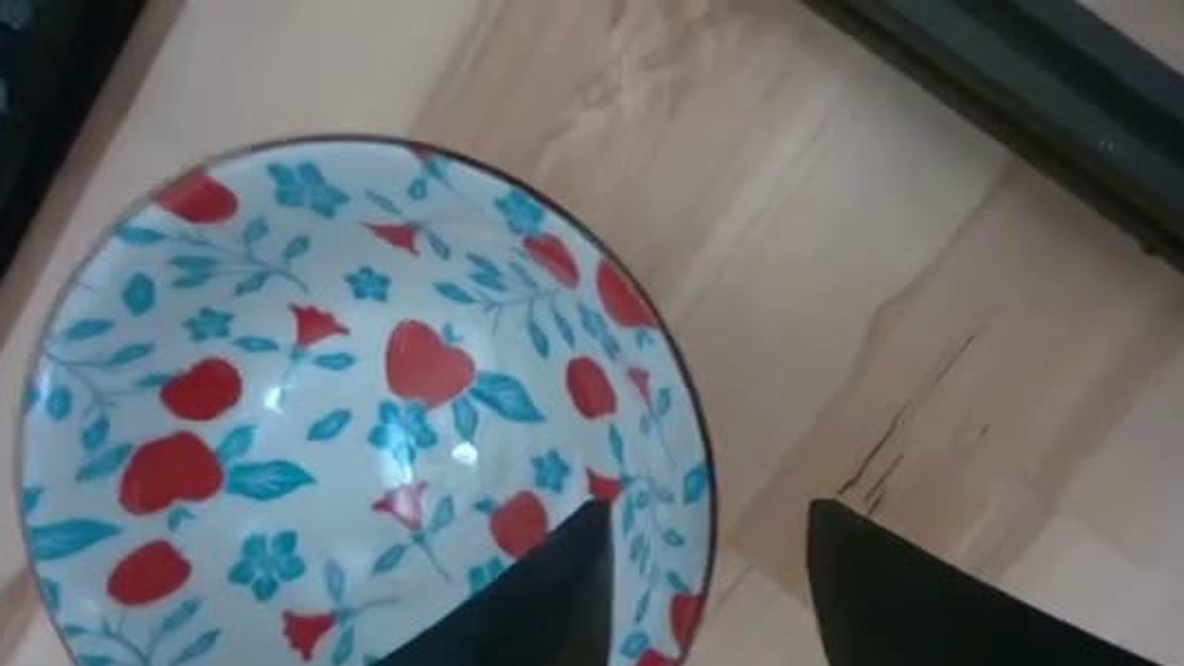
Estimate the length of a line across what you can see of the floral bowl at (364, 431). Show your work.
Actual size ≈ 11.8 cm
Edge pixels: (29, 370), (713, 491)
Size in pixels = √((713 - 29)² + (491 - 370)²) = 695 px
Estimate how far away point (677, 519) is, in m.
0.118
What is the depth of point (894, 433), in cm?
16.3
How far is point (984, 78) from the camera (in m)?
0.139
